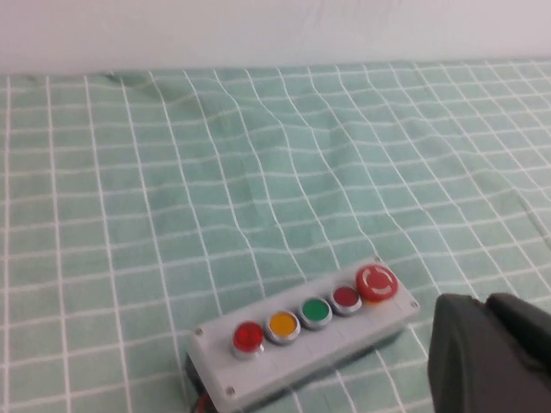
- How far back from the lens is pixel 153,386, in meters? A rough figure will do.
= 0.48
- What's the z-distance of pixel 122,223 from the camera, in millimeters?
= 595
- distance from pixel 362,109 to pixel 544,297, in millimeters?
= 346
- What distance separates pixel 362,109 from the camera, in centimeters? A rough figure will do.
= 80
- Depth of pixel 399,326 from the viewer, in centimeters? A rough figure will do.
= 50
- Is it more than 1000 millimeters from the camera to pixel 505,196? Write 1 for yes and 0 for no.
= 0
